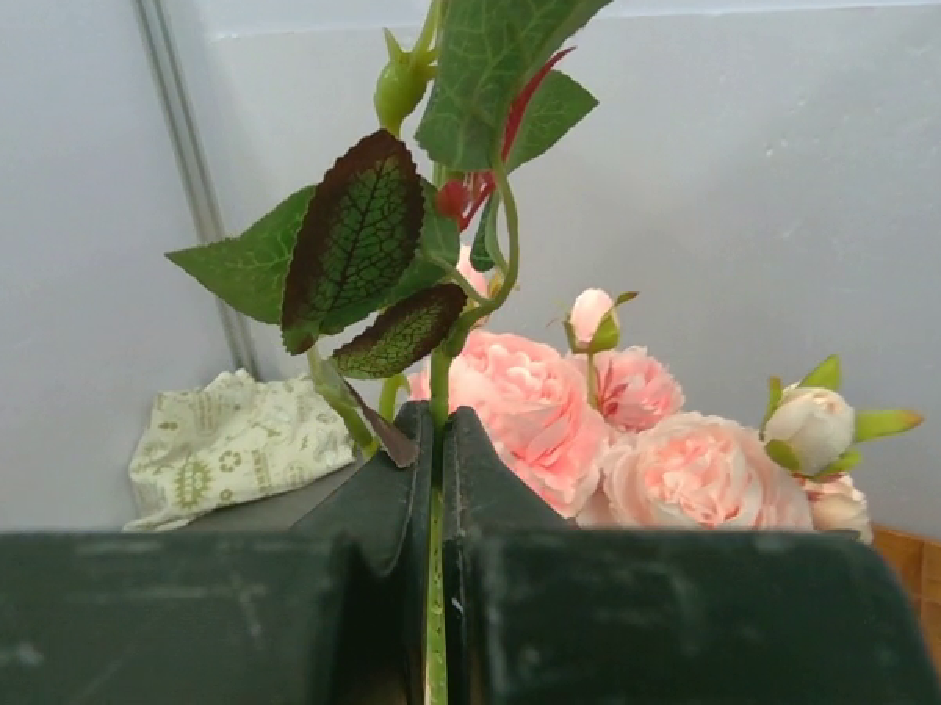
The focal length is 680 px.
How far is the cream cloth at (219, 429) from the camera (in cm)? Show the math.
True size ≈ 17.5 cm
Opposite edges: (206, 388), (243, 501)
Size in pixels = √((243 - 206)² + (501 - 388)²) = 119 px
Depth = focal length × true size / size in pixels = 680 × 17.5 / 119 = 100.0 cm
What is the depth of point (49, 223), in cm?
79.5
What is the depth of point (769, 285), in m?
0.685
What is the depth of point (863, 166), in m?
0.600
